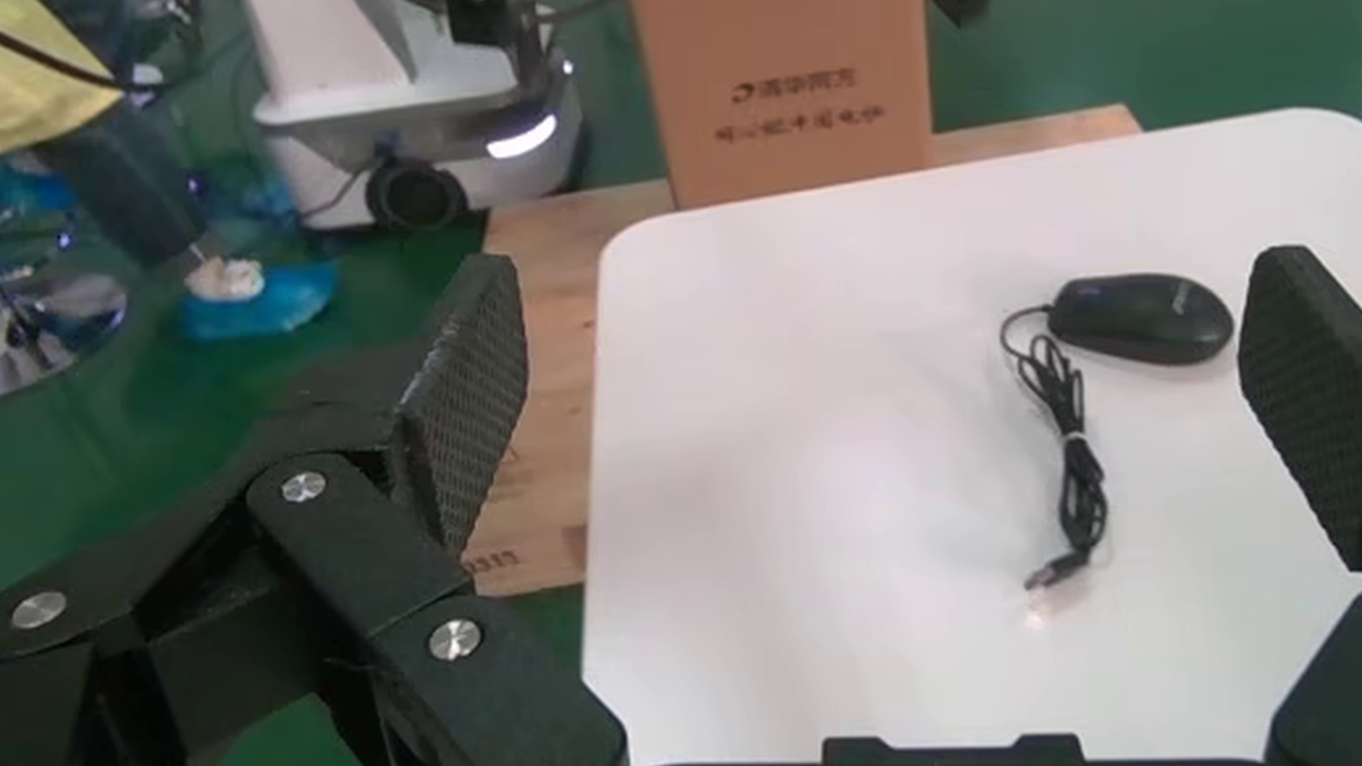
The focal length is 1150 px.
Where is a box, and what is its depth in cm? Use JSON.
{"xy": [778, 6], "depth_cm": 159.0}
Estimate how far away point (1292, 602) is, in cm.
53.8
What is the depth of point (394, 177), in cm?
232.8
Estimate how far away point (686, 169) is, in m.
1.734
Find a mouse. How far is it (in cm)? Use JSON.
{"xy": [1135, 316], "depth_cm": 68.2}
